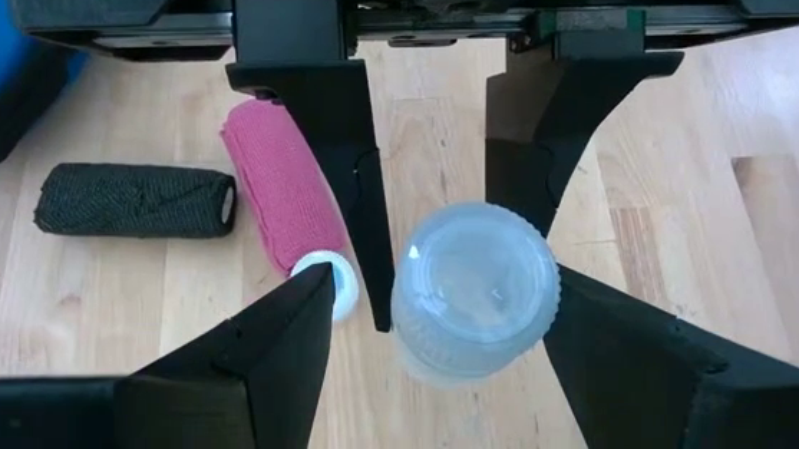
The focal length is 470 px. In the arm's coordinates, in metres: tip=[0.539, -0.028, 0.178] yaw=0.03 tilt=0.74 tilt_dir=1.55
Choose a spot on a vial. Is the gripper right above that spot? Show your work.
Vial: at (475, 290)
Going straight down, the gripper lands at: (435, 276)
Error right in the image ≈ 0.004 m
Error up in the image ≈ -0.008 m
Image right, in the arm's axes = (cos(yaw), sin(yaw)) = (cos(0.03), sin(0.03)) = (1.000, 0.030)
Image up, in the arm's axes = (-sin(yaw), cos(yaw)) = (-0.030, 1.000)
Move = error right * image right + error up * image up = 0.004 * (1.000, 0.030) + (-0.008) * (-0.030, 1.000) = (0.004, -0.008) m
Goal = tip + move = (0.539, -0.028) + (0.004, -0.008) = (0.543, -0.036) m
Length of the move = sqrt(0.004^2 + (-0.008)^2) = 0.009 m
Lined up (within 0.02 m)? 0.009 < 0.02, so yes
